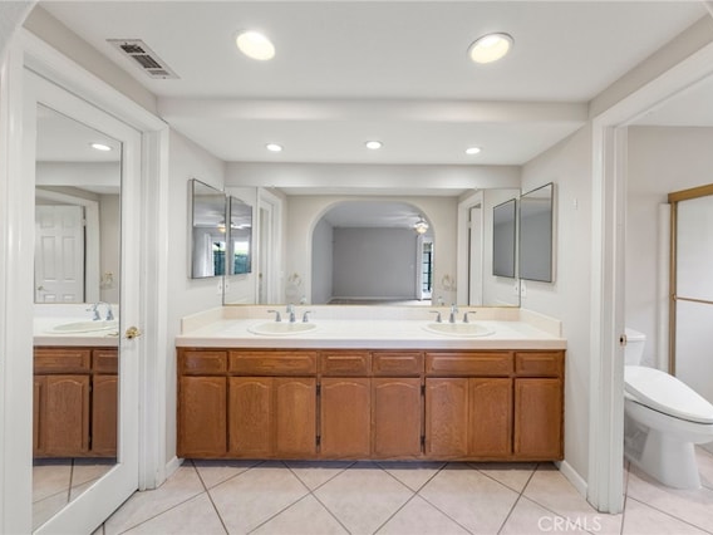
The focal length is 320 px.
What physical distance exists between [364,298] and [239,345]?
1.11 m

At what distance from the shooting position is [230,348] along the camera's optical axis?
6.62 feet

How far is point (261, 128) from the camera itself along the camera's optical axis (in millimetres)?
1970

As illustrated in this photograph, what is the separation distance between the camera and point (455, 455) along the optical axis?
1.97 meters

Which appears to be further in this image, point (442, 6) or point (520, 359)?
point (520, 359)

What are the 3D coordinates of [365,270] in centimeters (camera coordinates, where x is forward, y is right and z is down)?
(288, 9, 3)

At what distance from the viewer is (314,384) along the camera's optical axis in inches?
78.9

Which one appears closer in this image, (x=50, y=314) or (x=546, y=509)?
(x=50, y=314)

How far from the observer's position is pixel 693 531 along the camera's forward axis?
1512 mm

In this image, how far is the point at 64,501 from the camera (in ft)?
4.77

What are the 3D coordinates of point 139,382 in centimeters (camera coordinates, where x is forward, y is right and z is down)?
(184, -120, 64)

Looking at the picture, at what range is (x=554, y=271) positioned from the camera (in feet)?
6.82

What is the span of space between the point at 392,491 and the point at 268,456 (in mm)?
776

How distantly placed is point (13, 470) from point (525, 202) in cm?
305

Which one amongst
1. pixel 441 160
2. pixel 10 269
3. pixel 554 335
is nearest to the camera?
pixel 10 269

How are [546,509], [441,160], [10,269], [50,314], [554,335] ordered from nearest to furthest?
[10,269] < [50,314] < [546,509] < [554,335] < [441,160]

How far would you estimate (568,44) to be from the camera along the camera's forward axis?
4.30 ft

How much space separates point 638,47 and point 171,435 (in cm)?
309

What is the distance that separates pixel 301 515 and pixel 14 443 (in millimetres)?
1228

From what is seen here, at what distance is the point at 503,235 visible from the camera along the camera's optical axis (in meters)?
2.59

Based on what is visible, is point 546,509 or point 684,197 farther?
point 684,197

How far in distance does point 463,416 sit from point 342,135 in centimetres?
190

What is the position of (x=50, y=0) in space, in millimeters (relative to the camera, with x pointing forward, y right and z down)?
(1191, -1087, -951)
